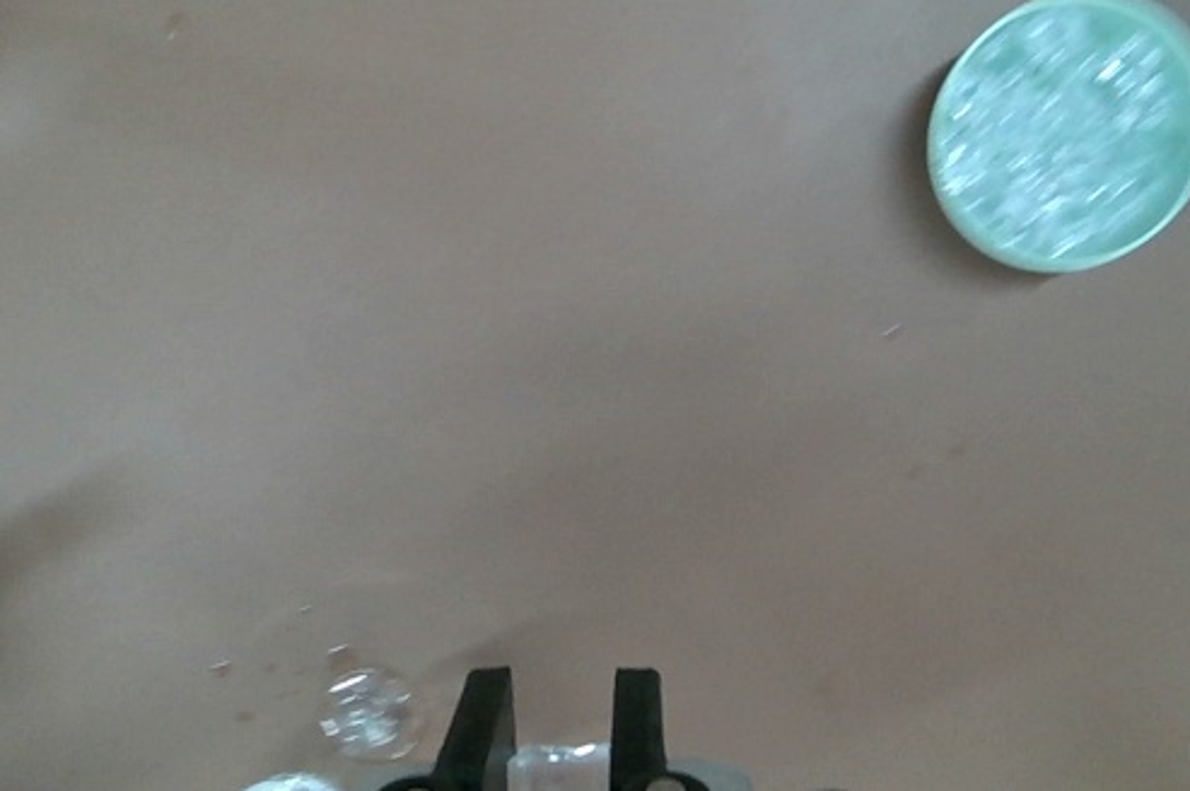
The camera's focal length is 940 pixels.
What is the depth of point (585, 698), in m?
0.61
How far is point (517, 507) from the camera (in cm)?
59.0
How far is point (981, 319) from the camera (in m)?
0.54
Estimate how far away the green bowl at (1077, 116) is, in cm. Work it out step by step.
True size ≈ 13.3 cm
Edges: (980, 37), (1166, 223)
Apparent size = √((1166 − 980)² + (223 − 37)²) = 263 px
Distance from the camera = focal length × true size ÷ apparent size = 940 × 13.3 ÷ 263 = 47.5 cm
